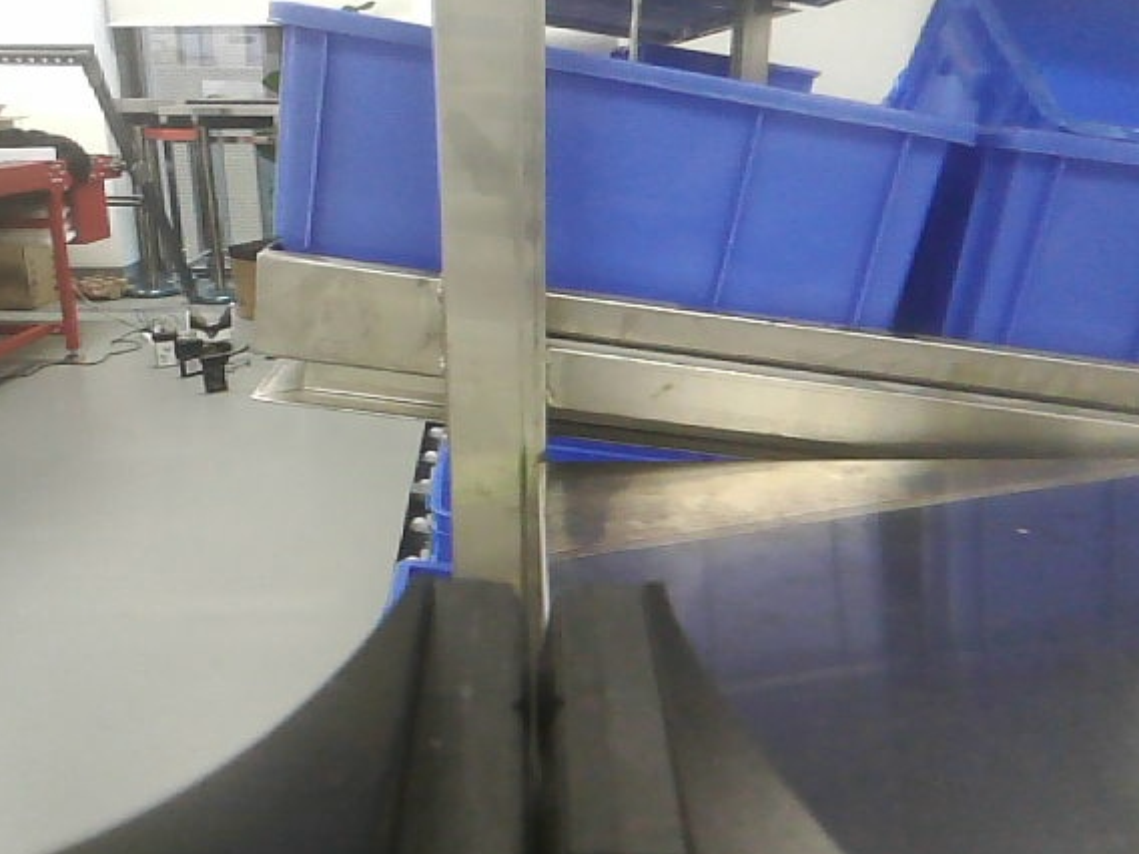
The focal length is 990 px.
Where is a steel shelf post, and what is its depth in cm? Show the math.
Location: (490, 281)
Endpoints: (444, 317), (544, 317)
Apparent span = 544 - 444 = 100 px
Actual span ≈ 6.1 cm
Distance from the camera = focal length · actual span / apparent span = 990 · 6.1 / 100 = 60.4 cm
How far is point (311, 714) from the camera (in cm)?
8.8
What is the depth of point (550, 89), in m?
0.650
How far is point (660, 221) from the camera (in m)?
0.679
